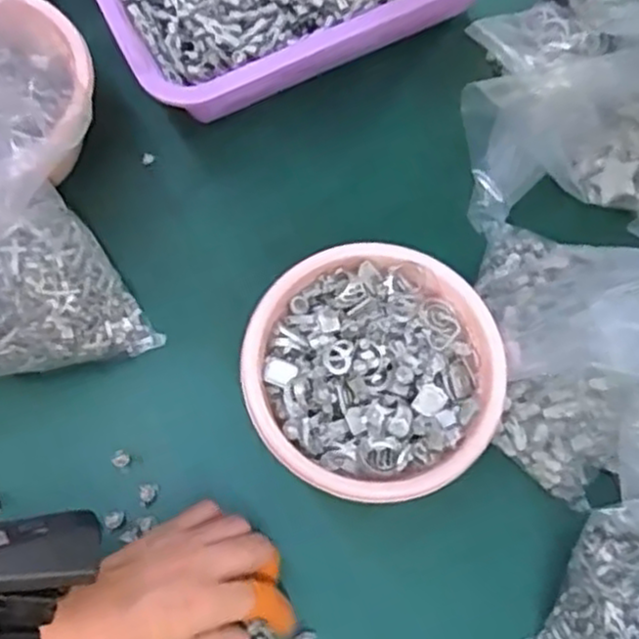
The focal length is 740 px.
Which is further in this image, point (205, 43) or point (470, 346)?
point (205, 43)

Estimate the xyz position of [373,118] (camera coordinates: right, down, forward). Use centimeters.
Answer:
(4.1, -15.3, 57.2)

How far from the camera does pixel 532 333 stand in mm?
490

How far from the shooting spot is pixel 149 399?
1.720ft

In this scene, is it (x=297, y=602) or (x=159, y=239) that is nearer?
(x=297, y=602)

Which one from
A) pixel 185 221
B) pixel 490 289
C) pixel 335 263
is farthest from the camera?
pixel 185 221

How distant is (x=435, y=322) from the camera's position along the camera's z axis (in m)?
0.456

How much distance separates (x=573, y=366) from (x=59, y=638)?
0.343 m

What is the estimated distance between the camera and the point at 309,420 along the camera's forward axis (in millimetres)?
432

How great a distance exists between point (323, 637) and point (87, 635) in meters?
0.157

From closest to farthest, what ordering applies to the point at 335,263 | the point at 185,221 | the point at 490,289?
the point at 335,263, the point at 490,289, the point at 185,221

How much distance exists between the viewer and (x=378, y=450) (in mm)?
433

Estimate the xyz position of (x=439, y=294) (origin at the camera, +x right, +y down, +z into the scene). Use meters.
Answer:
(0.073, -0.015, 0.459)

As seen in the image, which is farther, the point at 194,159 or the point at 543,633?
the point at 194,159

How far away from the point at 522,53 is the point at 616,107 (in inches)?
3.25

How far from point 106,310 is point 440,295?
217 millimetres

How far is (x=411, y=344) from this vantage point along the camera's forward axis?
1.485ft

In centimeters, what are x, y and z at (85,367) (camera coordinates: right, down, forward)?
(-16.7, 3.5, 52.0)

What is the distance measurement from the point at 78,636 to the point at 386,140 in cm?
39.6

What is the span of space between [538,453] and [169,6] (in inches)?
15.69

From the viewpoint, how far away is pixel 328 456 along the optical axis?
0.435 meters

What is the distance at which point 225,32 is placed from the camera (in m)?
0.533

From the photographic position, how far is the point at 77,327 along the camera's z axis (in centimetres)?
46.9
